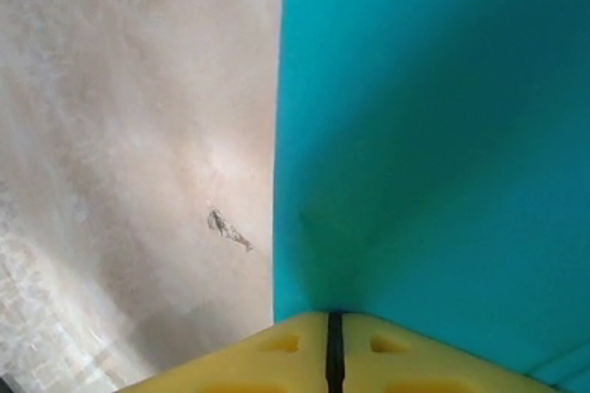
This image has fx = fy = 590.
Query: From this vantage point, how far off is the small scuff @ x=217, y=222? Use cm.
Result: 11.4 centimeters.
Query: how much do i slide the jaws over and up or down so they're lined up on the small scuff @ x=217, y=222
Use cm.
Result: Left: 2.3 centimeters, up: 0.5 centimeters.
